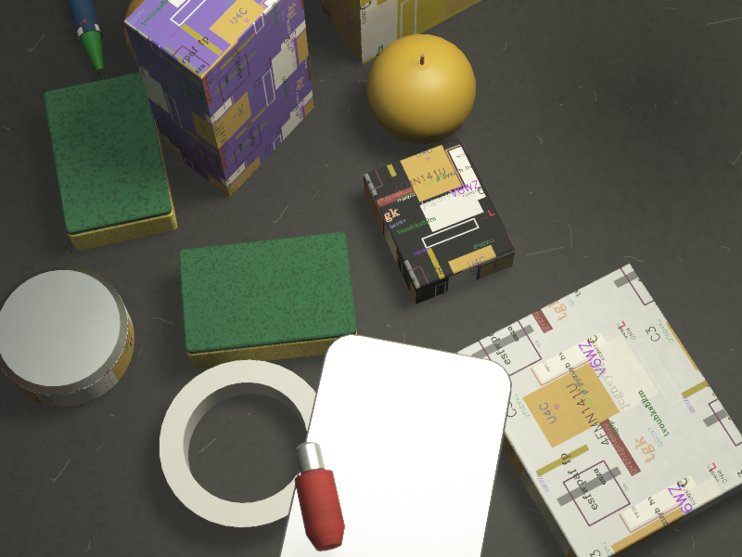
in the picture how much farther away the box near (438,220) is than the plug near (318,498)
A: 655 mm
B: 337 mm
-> B: 337 mm
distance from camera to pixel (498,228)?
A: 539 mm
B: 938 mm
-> B: 938 mm
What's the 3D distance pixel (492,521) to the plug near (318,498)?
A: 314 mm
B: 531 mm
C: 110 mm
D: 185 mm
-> A: 314 mm
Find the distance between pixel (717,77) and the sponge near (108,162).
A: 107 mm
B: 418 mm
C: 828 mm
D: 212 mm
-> B: 418 mm
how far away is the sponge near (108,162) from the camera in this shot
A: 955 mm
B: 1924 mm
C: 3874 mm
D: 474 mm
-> A: 955 mm
